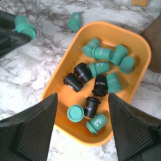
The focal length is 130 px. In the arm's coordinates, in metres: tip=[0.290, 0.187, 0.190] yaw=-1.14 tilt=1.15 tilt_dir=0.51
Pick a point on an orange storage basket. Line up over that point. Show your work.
Orange storage basket: pixel (131, 87)
Where the gripper would land: (93, 107)
Gap right in the image ~ 0.079 m
Gap up in the image ~ 0.036 m
Image right, in the arm's axes = (cos(yaw), sin(yaw)) = (cos(-1.14), sin(-1.14)) = (0.418, -0.909)
Image up, in the arm's axes = (-sin(yaw), cos(yaw)) = (0.909, 0.418)
Move = gap right * image right + gap up * image up = 0.079 * (0.418, -0.909) + 0.036 * (0.909, 0.418) = (0.066, -0.057) m
Target = tip + move = (0.290, 0.187) + (0.066, -0.057) = (0.356, 0.130) m
Length of the move = sqrt(0.066**2 + (-0.057)**2) = 0.087 m
Lined up already (within 0.02 m)? 0.087 >= 0.02, so no
